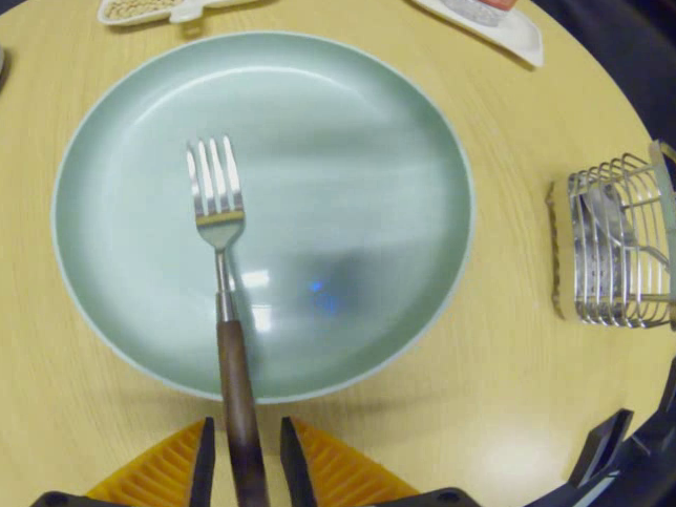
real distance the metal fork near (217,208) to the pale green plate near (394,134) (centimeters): 10.1
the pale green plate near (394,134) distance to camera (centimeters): 16.9
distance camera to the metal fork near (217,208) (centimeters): 15.1
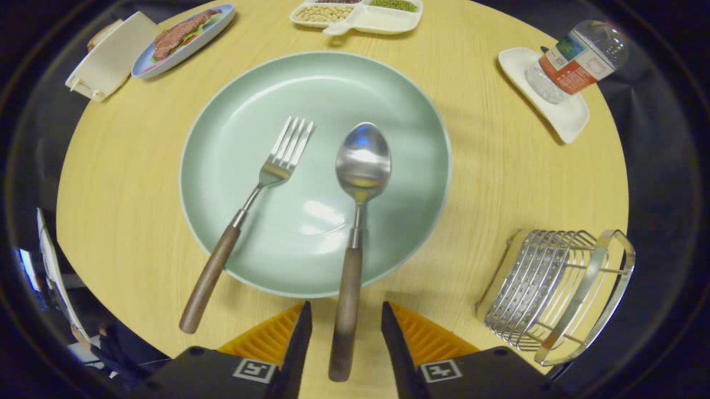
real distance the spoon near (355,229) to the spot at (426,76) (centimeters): 17.8
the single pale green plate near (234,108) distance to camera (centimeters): 16.7
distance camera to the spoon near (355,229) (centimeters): 14.8
